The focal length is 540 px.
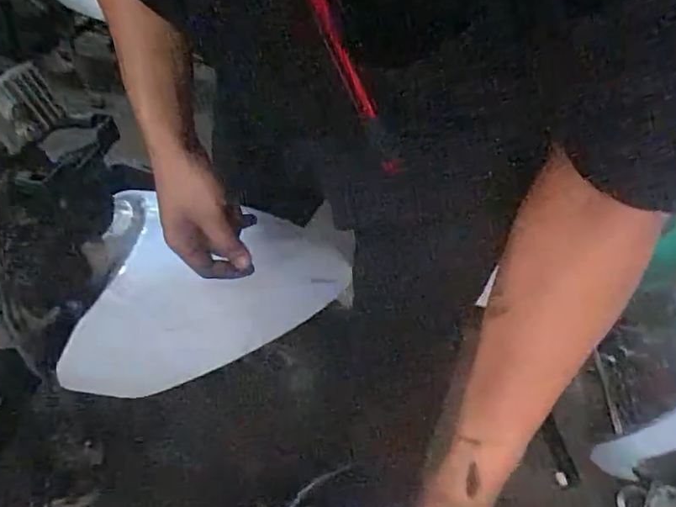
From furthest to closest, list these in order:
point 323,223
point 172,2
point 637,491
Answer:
point 637,491 → point 323,223 → point 172,2

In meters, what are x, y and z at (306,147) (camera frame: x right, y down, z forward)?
(-0.030, -0.099, 0.502)

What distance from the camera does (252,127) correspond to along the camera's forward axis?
48.7cm

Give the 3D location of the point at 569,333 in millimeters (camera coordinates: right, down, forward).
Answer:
(151, 52, 352)

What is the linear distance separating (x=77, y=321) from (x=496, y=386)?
1.305 ft

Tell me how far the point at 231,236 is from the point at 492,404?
25.4 cm

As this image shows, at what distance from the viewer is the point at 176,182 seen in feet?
1.48

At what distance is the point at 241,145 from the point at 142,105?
0.09 metres

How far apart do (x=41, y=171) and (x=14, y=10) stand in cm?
14.0

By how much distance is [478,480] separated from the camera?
0.37 metres

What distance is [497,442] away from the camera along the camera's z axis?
0.37 m

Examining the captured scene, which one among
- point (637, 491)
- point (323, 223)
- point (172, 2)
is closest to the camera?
point (172, 2)

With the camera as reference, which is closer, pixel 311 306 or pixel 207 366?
pixel 207 366

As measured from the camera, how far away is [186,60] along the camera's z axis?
1.467ft

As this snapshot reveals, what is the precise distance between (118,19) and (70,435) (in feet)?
1.60

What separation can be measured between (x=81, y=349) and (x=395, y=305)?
1.111ft

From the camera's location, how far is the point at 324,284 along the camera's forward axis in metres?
0.67

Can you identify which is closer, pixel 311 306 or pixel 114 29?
pixel 114 29

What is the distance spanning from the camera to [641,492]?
3.201 feet

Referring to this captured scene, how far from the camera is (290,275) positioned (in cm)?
64.9

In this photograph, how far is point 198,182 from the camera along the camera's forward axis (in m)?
0.45

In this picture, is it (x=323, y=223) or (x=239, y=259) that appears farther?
(x=323, y=223)

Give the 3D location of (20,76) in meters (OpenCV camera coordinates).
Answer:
(-0.261, -0.145, 0.437)
